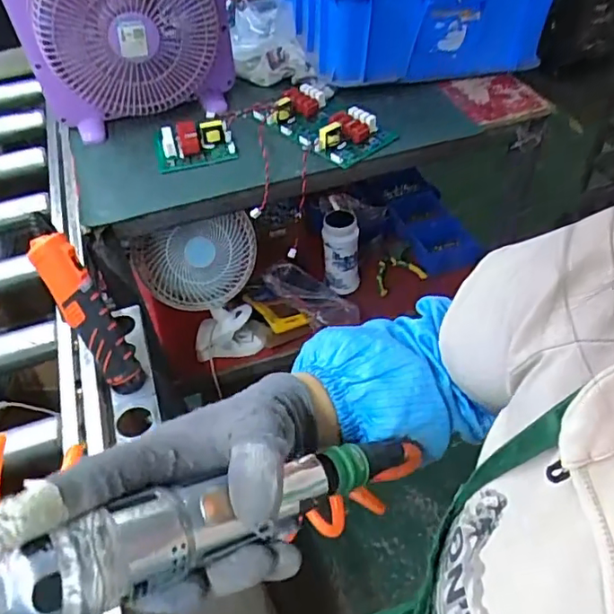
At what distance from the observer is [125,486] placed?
0.243 meters

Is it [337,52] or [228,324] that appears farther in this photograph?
[228,324]

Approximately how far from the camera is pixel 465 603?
0.261 m

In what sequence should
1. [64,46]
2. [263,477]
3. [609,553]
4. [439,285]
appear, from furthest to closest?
[439,285] → [64,46] → [263,477] → [609,553]

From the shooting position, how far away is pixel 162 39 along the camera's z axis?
790 mm

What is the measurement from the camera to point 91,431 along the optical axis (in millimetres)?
597

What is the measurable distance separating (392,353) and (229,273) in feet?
2.115

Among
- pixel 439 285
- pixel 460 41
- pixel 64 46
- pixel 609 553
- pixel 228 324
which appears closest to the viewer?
pixel 609 553

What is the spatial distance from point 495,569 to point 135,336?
53.6 cm

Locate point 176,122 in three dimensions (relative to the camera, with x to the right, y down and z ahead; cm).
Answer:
(-19.5, -27.6, 83.4)

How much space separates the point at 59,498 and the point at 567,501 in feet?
0.666

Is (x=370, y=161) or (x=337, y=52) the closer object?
(x=370, y=161)

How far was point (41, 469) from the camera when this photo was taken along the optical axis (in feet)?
1.989

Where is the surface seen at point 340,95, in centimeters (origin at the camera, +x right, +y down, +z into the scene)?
(5.6, -35.1, 92.7)

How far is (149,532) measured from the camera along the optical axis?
0.235m

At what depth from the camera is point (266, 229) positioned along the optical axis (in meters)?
1.269

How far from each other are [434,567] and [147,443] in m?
0.168

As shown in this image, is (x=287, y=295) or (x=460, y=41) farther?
(x=287, y=295)

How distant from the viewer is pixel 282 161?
816mm

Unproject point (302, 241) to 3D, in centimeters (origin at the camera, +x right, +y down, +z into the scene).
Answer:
(-1.0, -15.6, 133.8)

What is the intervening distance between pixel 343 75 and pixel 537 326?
858 mm

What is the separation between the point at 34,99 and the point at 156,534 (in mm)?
1037

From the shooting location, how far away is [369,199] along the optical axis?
1295 millimetres
